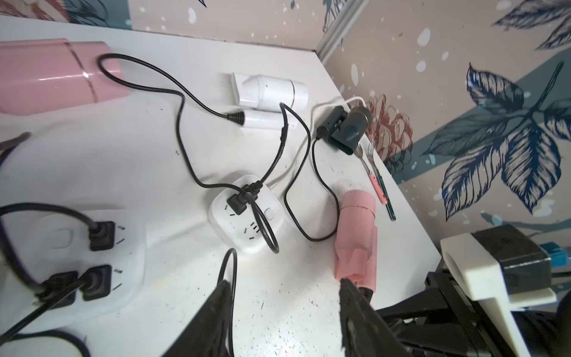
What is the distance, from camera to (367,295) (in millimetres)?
350

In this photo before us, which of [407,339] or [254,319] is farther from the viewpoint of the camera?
[254,319]

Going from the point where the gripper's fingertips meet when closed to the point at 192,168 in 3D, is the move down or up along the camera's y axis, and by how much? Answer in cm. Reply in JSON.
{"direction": "up", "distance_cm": 5.9}

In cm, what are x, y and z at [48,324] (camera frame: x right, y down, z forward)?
(-20.1, 12.0, 17.1)

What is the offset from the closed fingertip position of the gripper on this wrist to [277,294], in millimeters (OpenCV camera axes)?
(-11, 118, 206)

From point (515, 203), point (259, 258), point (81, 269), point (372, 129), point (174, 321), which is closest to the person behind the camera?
point (81, 269)

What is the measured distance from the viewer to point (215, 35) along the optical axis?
0.490 m

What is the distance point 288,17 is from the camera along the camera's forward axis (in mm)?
560

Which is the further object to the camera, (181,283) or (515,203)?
(515,203)

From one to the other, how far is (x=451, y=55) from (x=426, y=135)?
0.596 feet

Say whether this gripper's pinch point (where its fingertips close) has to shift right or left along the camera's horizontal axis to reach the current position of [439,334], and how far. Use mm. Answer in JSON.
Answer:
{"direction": "right", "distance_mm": 128}

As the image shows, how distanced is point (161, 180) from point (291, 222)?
0.716 ft

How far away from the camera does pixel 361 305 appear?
0.075 m

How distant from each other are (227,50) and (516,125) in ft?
2.129

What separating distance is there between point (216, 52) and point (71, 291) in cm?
45.1

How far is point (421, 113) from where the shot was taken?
55.0 centimetres

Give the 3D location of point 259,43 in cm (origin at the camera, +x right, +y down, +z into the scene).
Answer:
(-7.1, -35.4, 58.0)

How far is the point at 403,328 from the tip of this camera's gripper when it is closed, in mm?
155

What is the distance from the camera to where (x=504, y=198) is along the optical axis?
18.46 inches

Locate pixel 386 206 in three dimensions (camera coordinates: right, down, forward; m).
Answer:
(0.266, 0.077, 0.521)

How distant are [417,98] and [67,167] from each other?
0.721m

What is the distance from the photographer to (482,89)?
444 millimetres

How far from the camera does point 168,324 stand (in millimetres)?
230

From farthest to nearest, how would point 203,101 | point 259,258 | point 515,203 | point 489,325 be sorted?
1. point 515,203
2. point 203,101
3. point 259,258
4. point 489,325

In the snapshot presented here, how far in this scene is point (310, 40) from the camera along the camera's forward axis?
2.210 ft

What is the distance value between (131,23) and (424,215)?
860mm

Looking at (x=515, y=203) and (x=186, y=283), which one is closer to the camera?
(x=186, y=283)
